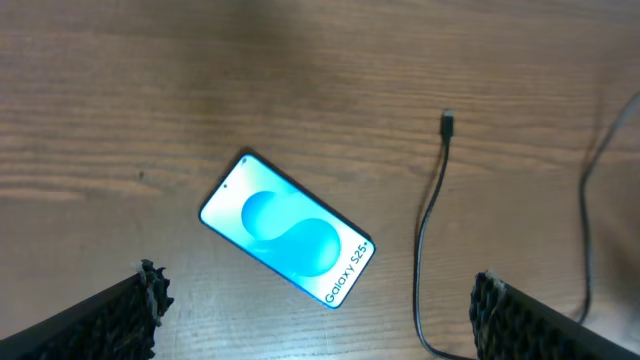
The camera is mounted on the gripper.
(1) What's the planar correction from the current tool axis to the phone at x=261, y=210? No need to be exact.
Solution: Left: 6 cm / down: 8 cm.
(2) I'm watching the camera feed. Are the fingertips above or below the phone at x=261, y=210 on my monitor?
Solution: Below.
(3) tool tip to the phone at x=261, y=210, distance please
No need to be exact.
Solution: 21 cm.
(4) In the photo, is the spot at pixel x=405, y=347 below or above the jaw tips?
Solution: Below.
